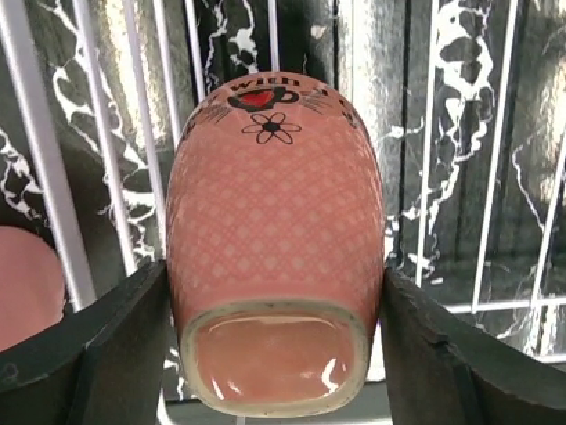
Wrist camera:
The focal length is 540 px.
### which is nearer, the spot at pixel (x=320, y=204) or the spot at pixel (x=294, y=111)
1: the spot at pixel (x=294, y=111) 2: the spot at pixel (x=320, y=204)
2

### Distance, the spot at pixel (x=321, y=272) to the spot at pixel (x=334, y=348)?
1.8 centimeters

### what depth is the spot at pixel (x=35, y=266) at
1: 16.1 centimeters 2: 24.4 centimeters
2

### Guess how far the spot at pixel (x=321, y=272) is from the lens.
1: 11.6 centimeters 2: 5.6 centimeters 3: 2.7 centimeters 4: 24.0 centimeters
1

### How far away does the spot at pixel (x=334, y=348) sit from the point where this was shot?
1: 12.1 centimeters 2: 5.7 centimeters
1

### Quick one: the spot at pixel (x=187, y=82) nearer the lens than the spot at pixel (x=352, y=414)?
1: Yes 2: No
1

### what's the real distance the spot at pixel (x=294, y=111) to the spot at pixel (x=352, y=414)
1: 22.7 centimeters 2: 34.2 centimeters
1

